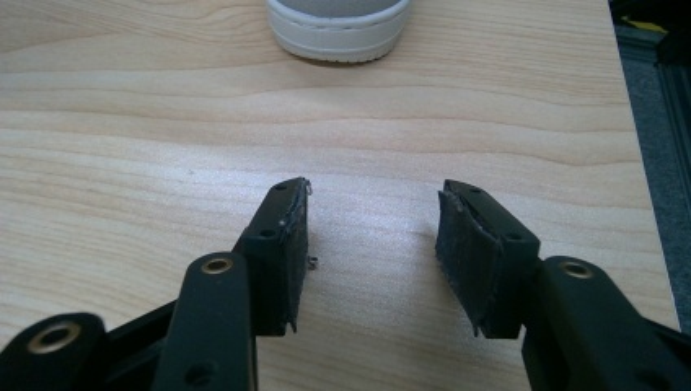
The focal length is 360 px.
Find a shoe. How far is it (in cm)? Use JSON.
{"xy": [330, 30], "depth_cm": 12.7}
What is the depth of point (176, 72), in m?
0.144
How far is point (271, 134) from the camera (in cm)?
13.0
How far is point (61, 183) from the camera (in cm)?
12.1
